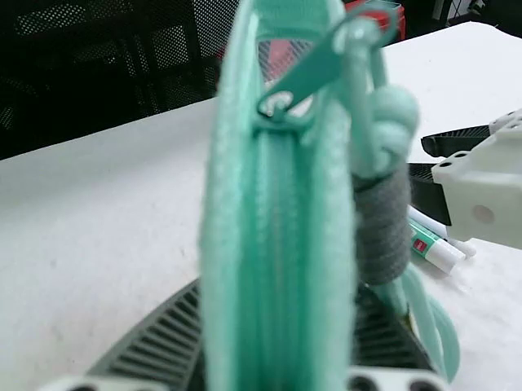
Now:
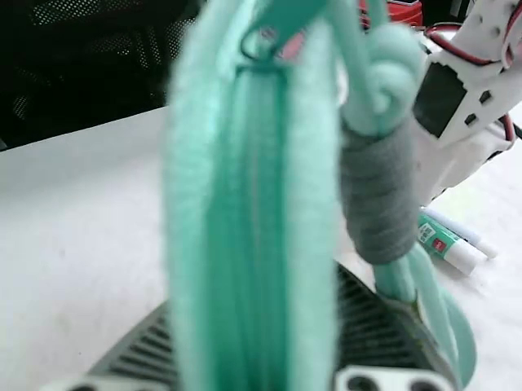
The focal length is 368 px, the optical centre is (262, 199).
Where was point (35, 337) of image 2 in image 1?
[28, 346]
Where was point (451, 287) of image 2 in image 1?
[433, 286]
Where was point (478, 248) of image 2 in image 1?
[457, 248]
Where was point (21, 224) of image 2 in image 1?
[11, 234]
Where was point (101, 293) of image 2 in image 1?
[93, 301]
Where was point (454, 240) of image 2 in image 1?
[434, 240]
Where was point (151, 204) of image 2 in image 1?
[141, 212]
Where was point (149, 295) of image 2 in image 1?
[141, 301]
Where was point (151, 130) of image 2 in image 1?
[139, 138]
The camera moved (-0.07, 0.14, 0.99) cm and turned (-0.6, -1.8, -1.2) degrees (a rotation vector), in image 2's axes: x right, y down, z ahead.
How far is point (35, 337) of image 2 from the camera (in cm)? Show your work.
In image 1: (28, 346)
Lens distortion: small
With the camera's turn undone = (28, 346) rotated by (0.6, 1.8, 1.2) degrees = (42, 334)
Parallax in x = 42 - 35 = 7 px, too small to triangulate
Depth by eye: about 30.3 cm
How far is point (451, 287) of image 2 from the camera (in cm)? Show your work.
In image 1: (433, 286)
Lens distortion: small
With the camera's turn undone = (433, 286) rotated by (0.6, 1.8, 1.2) degrees = (445, 287)
Parallax in x = 445 - 451 = -6 px, too small to triangulate
Depth by eye: about 29.5 cm
